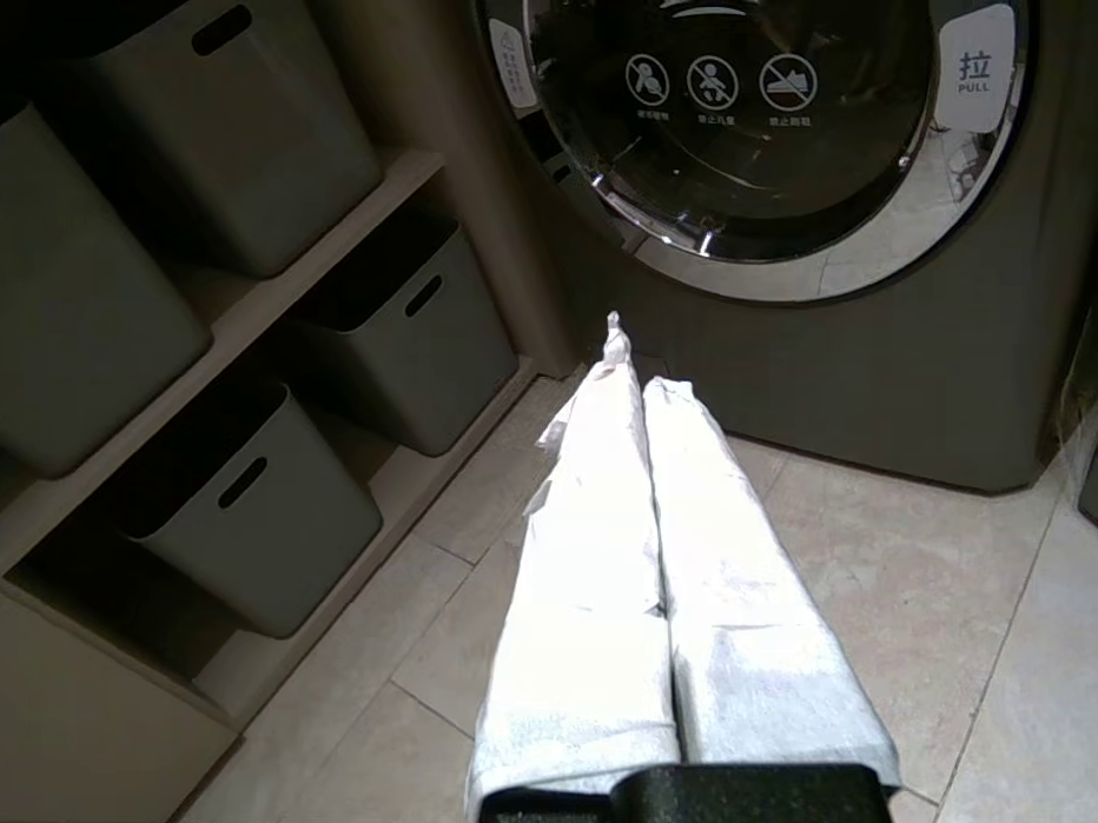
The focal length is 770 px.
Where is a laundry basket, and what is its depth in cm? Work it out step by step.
Location: (236, 496)
Opposite edges: (186, 574), (312, 426)
Span in pixels = √((312 - 186)² + (574 - 426)²) = 194 px
True span ≈ 25.0 cm
Distance = focal length × true span / span in pixels = 770 × 25.0 / 194 = 99.2 cm
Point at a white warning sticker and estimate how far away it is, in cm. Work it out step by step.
Location: (974, 33)
Opposite edges: (942, 65), (1012, 69)
Span in pixels = √((1012 - 942)² + (69 - 65)²) = 70 px
True span ≈ 5.2 cm
Distance = focal length × true span / span in pixels = 770 × 5.2 / 70 = 57.2 cm
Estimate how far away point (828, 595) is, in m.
0.99
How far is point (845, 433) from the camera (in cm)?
103.6
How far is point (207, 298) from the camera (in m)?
1.02
